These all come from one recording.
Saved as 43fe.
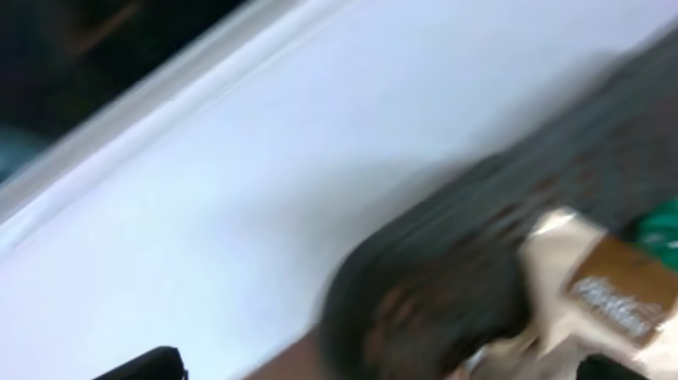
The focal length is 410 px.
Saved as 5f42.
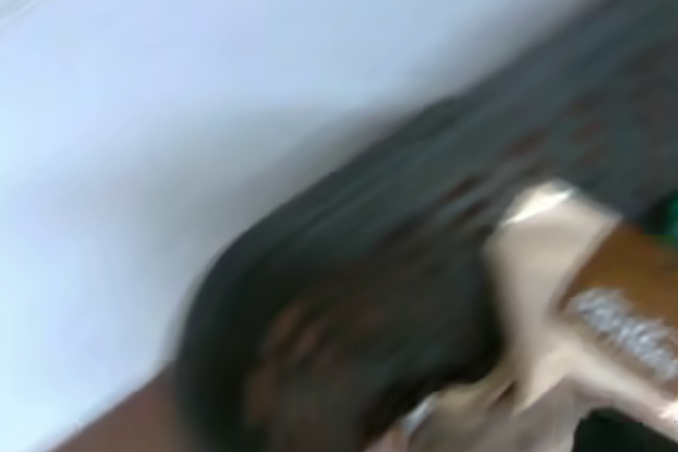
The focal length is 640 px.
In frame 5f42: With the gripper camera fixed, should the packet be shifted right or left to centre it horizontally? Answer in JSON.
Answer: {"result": "left"}
